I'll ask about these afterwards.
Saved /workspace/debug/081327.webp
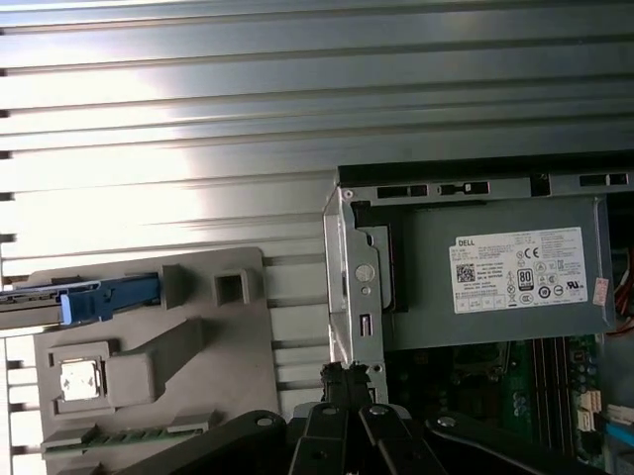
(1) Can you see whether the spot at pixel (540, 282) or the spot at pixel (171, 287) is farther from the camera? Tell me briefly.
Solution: The spot at pixel (171, 287).
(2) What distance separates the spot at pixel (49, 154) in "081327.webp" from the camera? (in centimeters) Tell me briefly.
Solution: That's 37.1 cm.
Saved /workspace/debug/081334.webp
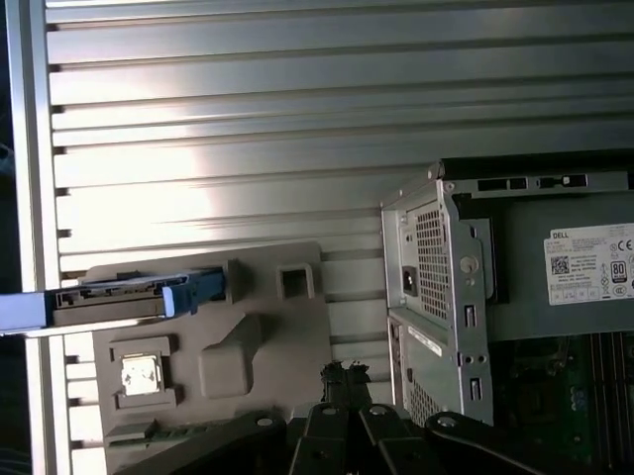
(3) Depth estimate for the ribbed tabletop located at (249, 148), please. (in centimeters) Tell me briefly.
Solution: I'd say 37.5 cm.
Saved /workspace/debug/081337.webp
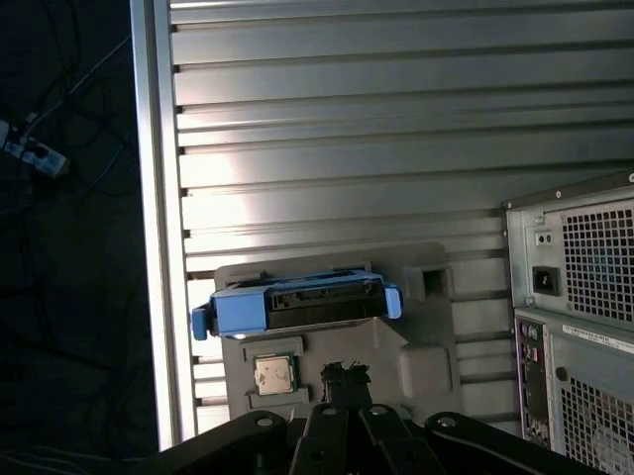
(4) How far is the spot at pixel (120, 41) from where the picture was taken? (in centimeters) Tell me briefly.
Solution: 118.6 cm from the camera.
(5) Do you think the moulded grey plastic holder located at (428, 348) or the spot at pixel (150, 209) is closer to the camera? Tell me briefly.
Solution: The moulded grey plastic holder located at (428, 348).
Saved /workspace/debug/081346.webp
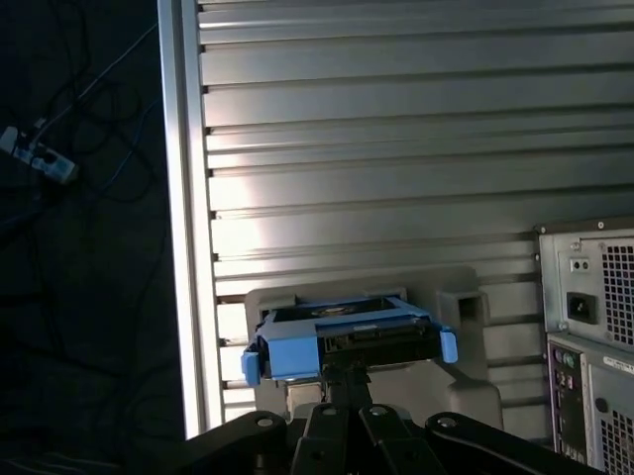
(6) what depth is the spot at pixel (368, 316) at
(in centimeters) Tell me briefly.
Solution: About 25.1 cm from the camera.
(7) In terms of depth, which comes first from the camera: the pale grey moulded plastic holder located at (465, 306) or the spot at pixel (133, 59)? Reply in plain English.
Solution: Going with the pale grey moulded plastic holder located at (465, 306).
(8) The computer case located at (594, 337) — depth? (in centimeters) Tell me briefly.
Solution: 32.1 cm or so.
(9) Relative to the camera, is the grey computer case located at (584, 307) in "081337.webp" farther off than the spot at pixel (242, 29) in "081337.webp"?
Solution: No.
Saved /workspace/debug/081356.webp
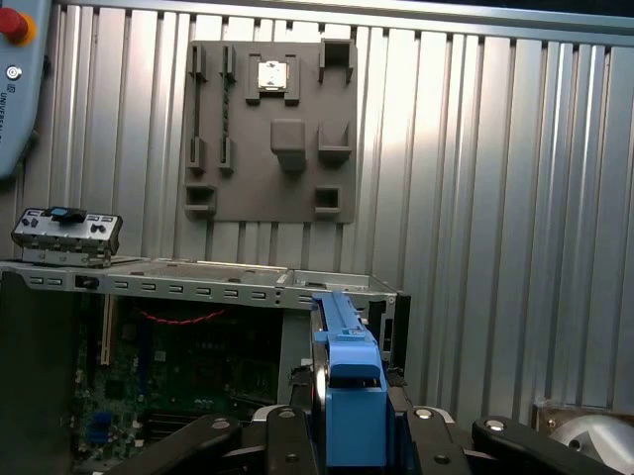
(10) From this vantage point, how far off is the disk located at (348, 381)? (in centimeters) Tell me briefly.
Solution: Somewhere near 13.7 cm.
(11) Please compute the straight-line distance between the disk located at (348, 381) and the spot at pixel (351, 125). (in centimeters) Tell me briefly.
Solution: They're about 35.6 cm apart.
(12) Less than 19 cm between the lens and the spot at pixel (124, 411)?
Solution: No.
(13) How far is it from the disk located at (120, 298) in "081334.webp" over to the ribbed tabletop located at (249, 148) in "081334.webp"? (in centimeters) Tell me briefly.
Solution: About 20.4 cm.
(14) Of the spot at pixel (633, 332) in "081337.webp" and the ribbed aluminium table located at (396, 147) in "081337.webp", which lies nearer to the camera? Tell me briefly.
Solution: The spot at pixel (633, 332) in "081337.webp" sits closer.
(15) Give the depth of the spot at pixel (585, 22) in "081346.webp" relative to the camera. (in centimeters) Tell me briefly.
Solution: Looks like 38.0 cm.
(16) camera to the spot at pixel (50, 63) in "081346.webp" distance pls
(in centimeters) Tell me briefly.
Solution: It's about 116.8 cm away.
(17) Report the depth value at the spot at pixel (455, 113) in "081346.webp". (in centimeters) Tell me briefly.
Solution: 37.5 cm from the camera.
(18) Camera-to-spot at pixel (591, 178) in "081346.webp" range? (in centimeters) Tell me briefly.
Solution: Close to 37.7 cm.
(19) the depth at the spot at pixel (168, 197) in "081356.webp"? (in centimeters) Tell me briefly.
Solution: Maybe 48.2 cm.
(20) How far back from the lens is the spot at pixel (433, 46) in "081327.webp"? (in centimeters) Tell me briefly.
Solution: I'd say 38.2 cm.
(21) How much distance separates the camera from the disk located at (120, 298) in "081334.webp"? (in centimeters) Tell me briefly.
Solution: Roughly 21.6 cm.
